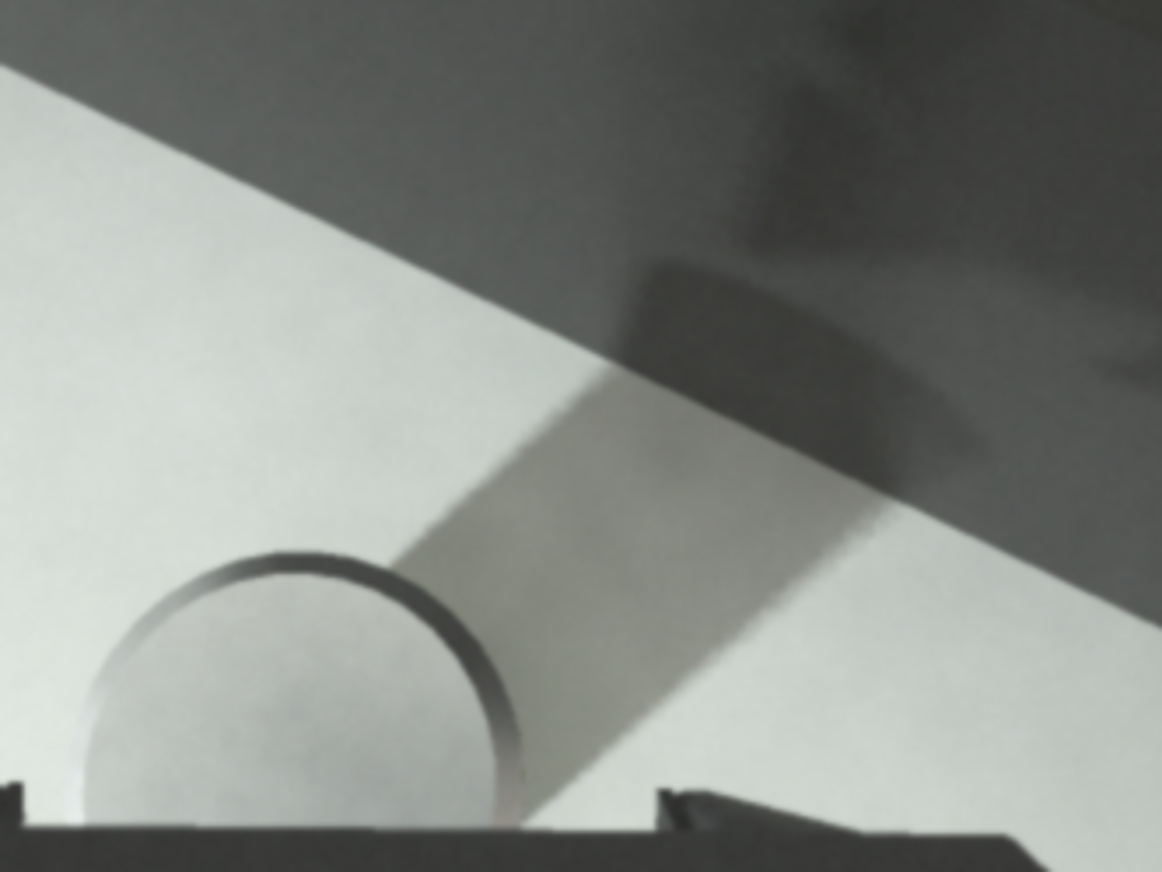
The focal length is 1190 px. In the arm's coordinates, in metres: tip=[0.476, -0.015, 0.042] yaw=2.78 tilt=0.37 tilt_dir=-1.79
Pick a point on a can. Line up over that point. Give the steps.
Can: at (299, 709)
Where the gripper would land: (368, 791)
Error right in the picture ~ -0.011 m
Error up in the picture ~ 0.011 m
Picture right, in the arm's axes = (cos(yaw), sin(yaw)) = (cos(2.78), sin(2.78)) = (-0.935, 0.354)
Picture up, in the arm's axes = (-sin(yaw), cos(yaw)) = (-0.354, -0.935)
Move = error right * picture right + error up * picture up = -0.011 * (-0.935, 0.354) + 0.011 * (-0.354, -0.935) = (0.006, -0.014) m
Goal = tip + move = (0.476, -0.015) + (0.006, -0.014) = (0.482, -0.029) m
Length of the move = sqrt(0.006**2 + (-0.014)**2) = 0.015 m
Lined up before the move (within 0.02 m)? 0.015 < 0.02, so yes
